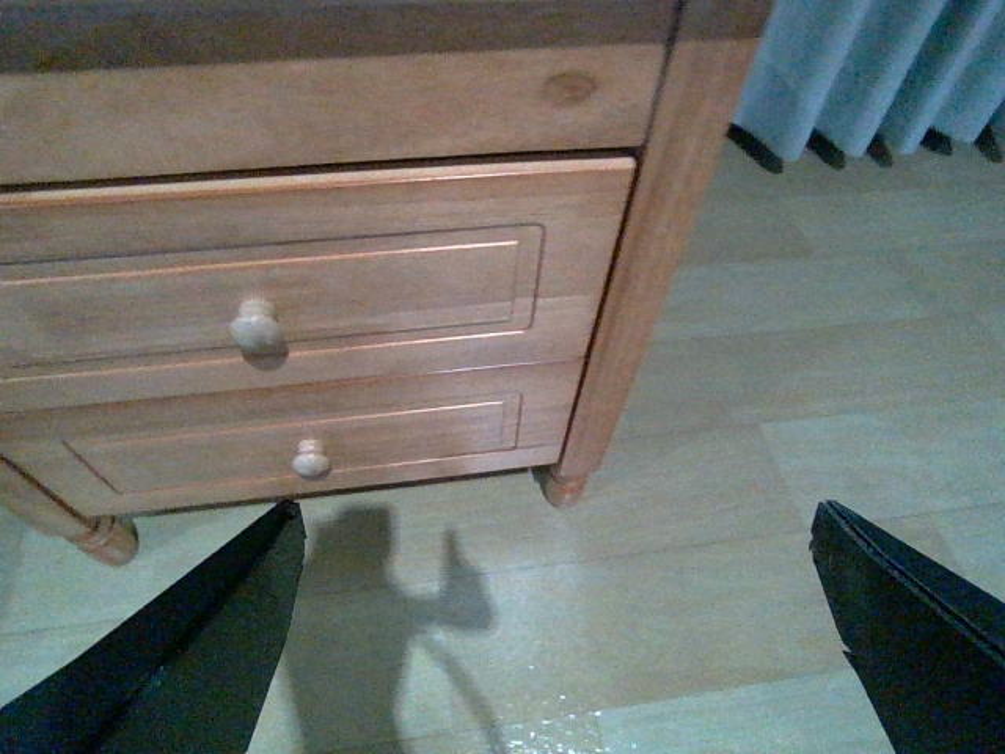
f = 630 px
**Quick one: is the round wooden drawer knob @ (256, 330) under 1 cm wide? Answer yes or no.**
No

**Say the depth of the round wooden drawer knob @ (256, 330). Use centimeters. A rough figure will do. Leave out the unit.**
31

